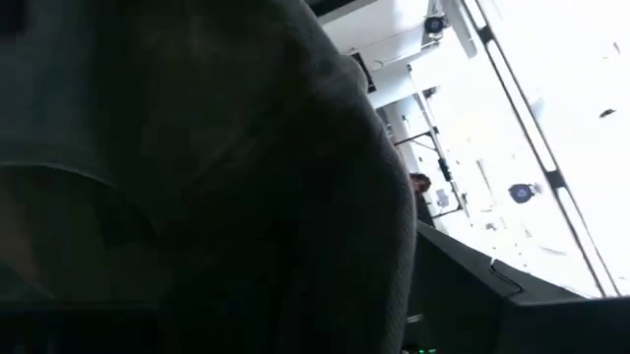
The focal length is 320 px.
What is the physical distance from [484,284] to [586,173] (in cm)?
334.1

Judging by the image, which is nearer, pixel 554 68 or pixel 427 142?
pixel 554 68

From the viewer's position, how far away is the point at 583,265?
8.517 ft

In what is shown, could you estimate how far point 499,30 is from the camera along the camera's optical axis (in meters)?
2.77

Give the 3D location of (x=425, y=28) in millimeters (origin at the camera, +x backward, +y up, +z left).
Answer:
(-4678, 2212, -1544)

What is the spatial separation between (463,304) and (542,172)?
126.46 inches

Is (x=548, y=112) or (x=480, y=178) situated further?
(x=480, y=178)

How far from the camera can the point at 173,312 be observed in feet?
0.12

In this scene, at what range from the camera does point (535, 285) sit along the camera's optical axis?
0.202 feet

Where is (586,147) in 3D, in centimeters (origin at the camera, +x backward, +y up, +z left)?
(-256.2, 24.6, -215.8)

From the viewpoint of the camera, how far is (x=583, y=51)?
93.77 inches

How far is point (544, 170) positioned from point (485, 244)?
1.29m

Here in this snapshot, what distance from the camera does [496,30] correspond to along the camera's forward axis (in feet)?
9.09

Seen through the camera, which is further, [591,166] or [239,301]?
[591,166]

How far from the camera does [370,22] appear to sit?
4752 millimetres

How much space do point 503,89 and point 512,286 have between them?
10.665ft

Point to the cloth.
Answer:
[246,177]

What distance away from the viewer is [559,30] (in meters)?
2.48
